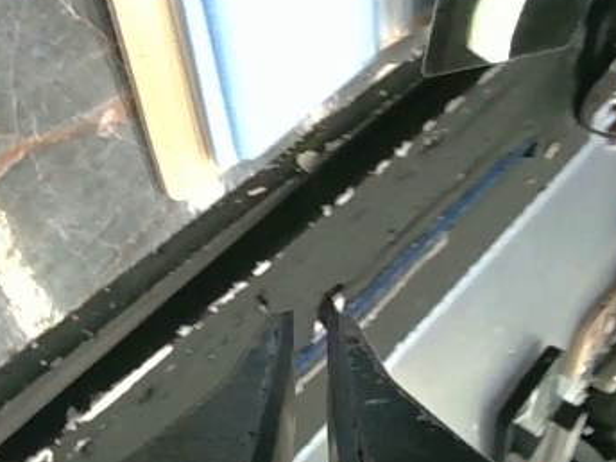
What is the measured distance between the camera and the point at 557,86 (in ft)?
1.238

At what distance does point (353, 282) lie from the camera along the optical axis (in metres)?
0.302

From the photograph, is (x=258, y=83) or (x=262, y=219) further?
(x=262, y=219)

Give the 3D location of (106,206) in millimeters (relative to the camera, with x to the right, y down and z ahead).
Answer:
(-48, -6, 185)

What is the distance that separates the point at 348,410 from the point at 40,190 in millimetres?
101

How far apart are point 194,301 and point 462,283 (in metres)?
0.194

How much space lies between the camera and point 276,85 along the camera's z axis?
0.200 metres

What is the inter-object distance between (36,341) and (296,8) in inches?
4.09

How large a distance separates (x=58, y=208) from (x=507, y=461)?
545 millimetres

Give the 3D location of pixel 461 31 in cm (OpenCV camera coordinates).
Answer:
(5.1, -6.6, 25.5)

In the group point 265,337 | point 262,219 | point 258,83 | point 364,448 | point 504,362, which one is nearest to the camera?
point 364,448

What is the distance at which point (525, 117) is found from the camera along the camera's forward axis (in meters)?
0.361

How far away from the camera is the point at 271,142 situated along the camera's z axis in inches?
8.18

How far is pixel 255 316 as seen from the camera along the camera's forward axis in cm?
25.9

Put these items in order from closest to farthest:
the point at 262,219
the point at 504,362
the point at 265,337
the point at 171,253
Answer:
1. the point at 265,337
2. the point at 171,253
3. the point at 262,219
4. the point at 504,362

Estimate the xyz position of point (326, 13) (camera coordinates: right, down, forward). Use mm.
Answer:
(5, -57, 203)

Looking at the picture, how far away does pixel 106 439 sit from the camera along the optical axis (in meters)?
0.224

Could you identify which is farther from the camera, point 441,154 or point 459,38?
point 441,154

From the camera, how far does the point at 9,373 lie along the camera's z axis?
0.188 metres

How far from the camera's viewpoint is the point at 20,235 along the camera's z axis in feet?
0.556

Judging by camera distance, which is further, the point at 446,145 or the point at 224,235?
the point at 446,145

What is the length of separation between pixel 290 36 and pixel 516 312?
0.349 m

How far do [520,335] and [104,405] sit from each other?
0.377 meters
